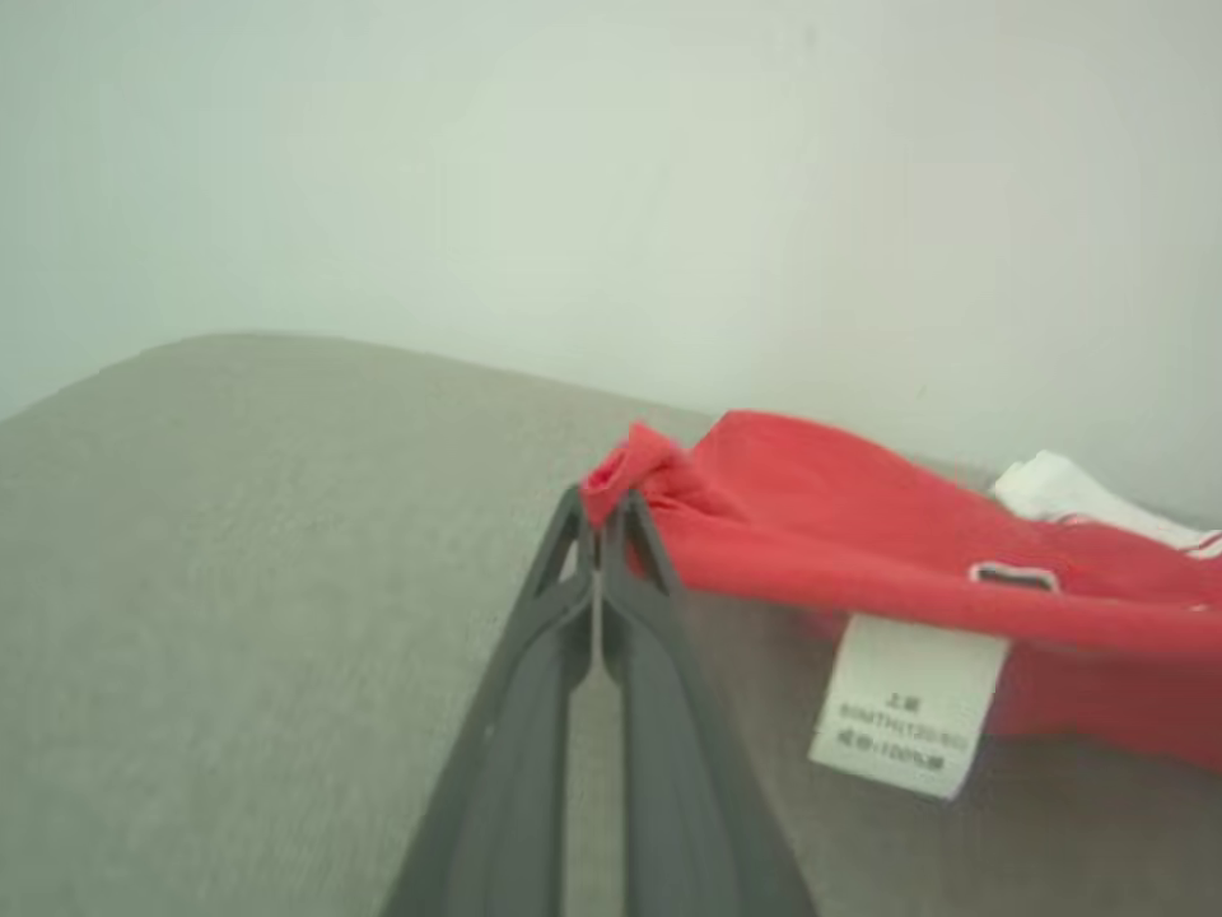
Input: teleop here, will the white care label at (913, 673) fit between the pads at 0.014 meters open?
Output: No.
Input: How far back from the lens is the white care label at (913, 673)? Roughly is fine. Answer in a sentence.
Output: The camera sees the white care label at (913, 673) at a depth of 11 centimeters.
